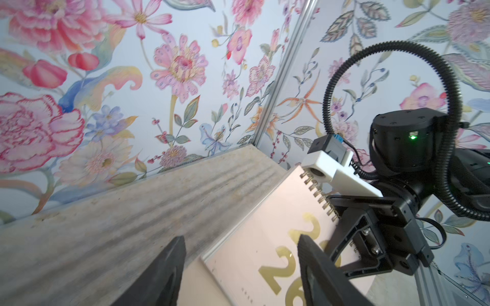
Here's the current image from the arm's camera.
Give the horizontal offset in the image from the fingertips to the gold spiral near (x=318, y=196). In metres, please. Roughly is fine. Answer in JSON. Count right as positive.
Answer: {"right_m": 0.08}
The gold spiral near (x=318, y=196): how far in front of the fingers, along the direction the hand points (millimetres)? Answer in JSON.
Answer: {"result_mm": 83}
